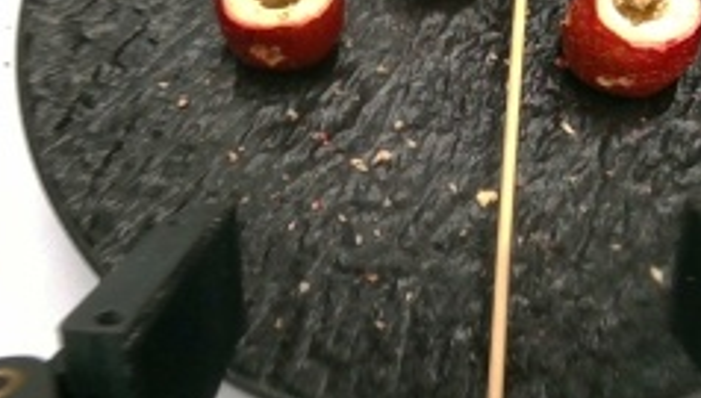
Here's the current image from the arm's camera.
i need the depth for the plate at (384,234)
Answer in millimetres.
Looks like 137 millimetres.
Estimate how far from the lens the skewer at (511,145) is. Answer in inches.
The depth is 5.6 inches.
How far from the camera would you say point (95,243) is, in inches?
Around 5.1 inches.
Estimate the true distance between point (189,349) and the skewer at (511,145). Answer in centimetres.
That's roughly 9.1 centimetres.
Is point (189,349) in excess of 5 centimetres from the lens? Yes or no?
Yes
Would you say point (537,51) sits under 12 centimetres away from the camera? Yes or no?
No
